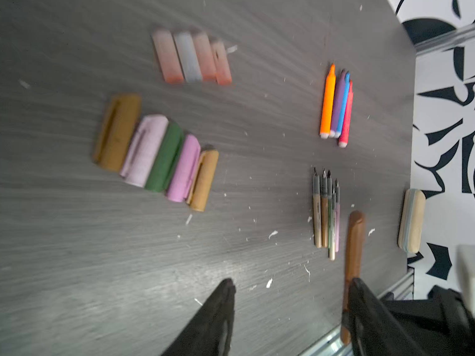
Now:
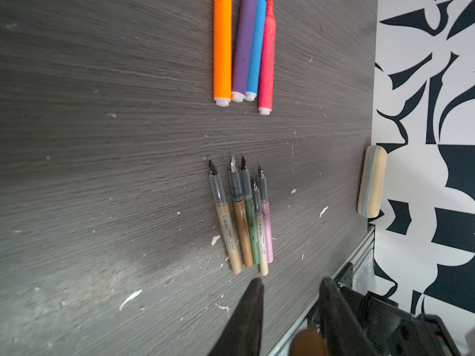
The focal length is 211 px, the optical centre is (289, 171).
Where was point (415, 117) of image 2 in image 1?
[451, 169]
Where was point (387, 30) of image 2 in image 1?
[423, 100]
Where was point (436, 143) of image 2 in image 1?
[472, 192]
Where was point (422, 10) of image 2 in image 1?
[452, 87]
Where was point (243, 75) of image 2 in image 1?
[336, 122]
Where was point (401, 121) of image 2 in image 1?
[438, 171]
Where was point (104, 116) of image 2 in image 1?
[280, 134]
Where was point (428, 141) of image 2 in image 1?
[464, 190]
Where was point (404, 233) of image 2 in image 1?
[445, 278]
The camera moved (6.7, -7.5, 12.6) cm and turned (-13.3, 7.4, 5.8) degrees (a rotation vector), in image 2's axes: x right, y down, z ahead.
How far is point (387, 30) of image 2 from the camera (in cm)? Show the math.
Match in image 1: (423, 100)
Lens distortion: small, but non-square pixels can throw off triangulation
Estimated depth ≈ 59.7 cm
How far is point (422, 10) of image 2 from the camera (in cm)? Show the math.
Match in image 1: (452, 87)
Lens distortion: small, but non-square pixels can throw off triangulation
Estimated depth ≈ 54.5 cm
